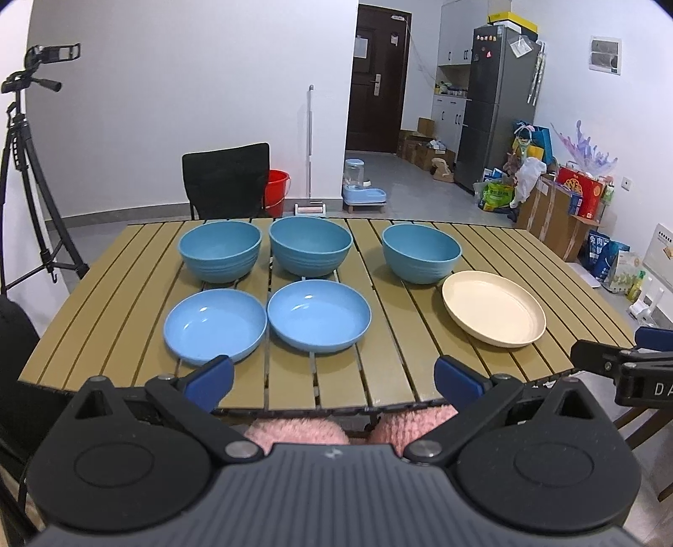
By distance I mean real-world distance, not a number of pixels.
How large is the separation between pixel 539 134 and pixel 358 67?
252.2 cm

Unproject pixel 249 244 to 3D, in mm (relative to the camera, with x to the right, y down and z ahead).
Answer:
(-159, -68, 562)

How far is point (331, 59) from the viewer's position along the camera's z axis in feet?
5.076

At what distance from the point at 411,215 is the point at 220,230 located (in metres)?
1.866

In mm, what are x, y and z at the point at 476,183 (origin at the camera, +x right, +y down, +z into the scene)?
(1254, -879, 2515)

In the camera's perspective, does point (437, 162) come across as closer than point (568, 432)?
No

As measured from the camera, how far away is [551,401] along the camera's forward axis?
0.070 meters

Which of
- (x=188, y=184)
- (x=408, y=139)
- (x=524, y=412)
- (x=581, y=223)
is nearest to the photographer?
(x=524, y=412)

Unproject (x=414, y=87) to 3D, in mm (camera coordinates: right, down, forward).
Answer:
(1091, -2702, 3681)

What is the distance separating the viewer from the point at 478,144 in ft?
8.653

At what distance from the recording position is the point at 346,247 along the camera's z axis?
0.515m

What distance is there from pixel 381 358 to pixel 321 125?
1747mm

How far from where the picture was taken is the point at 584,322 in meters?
0.490

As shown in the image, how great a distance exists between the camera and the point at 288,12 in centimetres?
133.1

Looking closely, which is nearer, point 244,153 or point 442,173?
point 244,153

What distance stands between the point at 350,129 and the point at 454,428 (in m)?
4.401

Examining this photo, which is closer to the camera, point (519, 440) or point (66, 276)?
point (519, 440)

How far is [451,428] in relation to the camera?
0.068 m

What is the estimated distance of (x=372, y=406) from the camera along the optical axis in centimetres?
34.2

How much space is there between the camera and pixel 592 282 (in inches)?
63.41

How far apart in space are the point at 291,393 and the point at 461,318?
0.952 feet

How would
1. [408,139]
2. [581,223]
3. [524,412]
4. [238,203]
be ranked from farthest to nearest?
[408,139] → [581,223] → [238,203] → [524,412]

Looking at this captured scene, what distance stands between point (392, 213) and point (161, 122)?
170.5 centimetres
